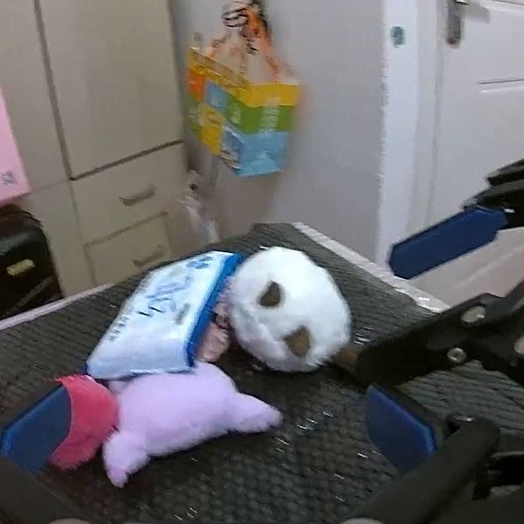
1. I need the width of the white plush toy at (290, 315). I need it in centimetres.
Somewhere near 7.6 cm.
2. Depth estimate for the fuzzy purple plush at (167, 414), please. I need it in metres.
Approximately 0.271 m.
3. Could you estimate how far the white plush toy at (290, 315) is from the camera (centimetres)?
I'd say 31.0 cm.
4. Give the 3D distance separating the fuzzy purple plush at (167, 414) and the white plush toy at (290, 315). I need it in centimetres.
9.9 cm or so.
